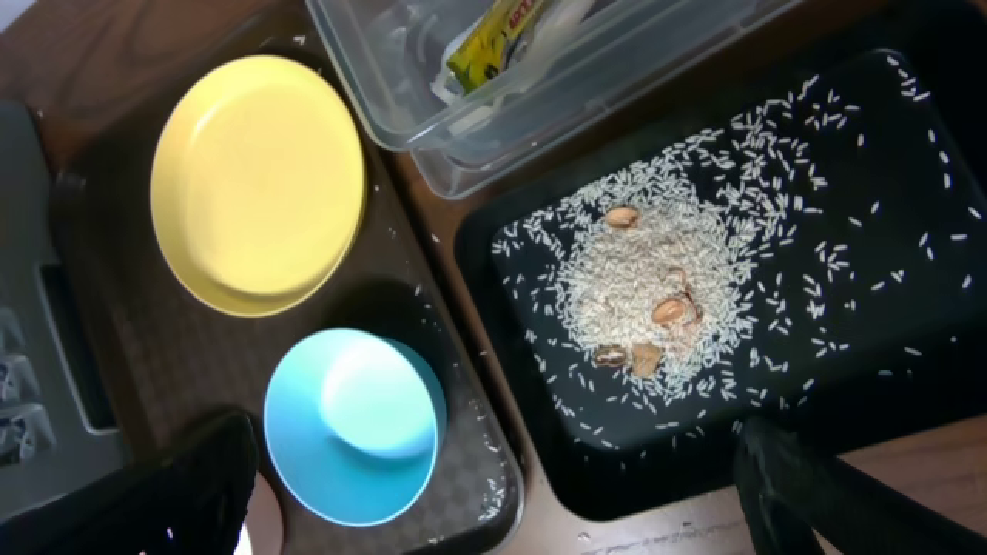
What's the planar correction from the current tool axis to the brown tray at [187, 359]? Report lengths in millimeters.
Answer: left: 241 / down: 153
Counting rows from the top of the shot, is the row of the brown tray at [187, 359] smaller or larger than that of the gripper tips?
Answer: smaller
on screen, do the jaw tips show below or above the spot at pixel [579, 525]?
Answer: above
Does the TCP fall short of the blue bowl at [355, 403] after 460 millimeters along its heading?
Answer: no
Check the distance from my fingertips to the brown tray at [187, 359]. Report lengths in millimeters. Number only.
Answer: 384
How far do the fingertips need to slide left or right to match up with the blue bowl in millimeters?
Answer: left: 94
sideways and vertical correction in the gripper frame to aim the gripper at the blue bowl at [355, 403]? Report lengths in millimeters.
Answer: left: 94 / down: 154
